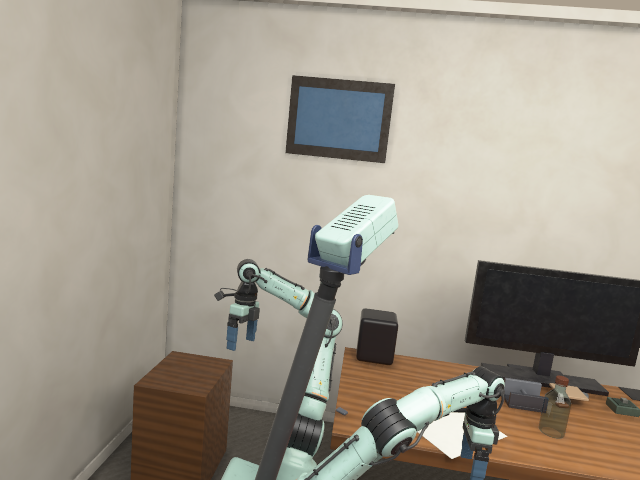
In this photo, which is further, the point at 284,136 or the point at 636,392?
the point at 284,136

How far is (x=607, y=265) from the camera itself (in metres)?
2.496

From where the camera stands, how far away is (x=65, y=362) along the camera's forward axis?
1.895 meters

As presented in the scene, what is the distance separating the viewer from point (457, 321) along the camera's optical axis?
2.648 m

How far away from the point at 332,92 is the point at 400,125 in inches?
17.30

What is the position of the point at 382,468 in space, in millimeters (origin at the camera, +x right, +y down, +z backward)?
(354, 1295, -2446)

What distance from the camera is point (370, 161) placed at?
8.363 feet

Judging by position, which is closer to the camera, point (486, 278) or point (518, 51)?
point (486, 278)

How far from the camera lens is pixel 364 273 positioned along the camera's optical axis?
2670 mm

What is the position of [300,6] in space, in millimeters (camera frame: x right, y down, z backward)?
(-112, -1339, -2476)

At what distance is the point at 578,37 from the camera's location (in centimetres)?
233.5

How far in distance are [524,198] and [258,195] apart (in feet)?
5.160

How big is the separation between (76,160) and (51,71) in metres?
0.355

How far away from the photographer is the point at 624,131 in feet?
7.804

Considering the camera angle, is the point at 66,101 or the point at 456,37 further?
the point at 456,37

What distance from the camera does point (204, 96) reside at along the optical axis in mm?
2619

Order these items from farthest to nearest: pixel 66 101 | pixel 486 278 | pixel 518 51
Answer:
pixel 518 51
pixel 486 278
pixel 66 101

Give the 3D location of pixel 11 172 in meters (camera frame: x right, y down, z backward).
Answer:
(-1.064, -0.233, -1.489)

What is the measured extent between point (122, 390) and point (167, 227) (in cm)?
97.9

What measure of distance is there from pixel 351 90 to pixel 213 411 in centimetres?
188.8

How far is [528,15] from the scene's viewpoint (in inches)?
90.27

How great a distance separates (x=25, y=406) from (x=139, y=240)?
972mm

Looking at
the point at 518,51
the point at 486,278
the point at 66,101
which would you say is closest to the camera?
the point at 66,101
